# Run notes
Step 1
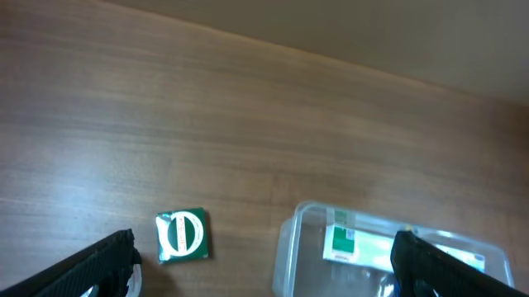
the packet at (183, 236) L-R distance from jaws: left: 10.7cm
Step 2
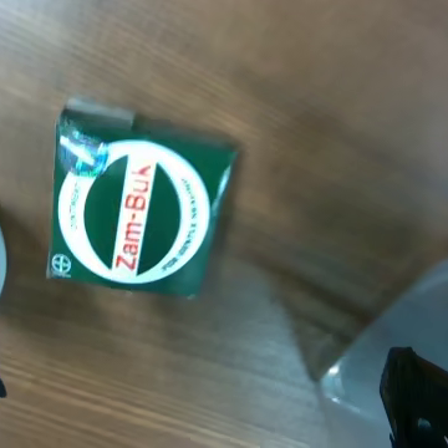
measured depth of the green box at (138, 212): 15.1cm
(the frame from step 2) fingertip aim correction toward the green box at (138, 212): left: 1.9cm, up: 1.0cm
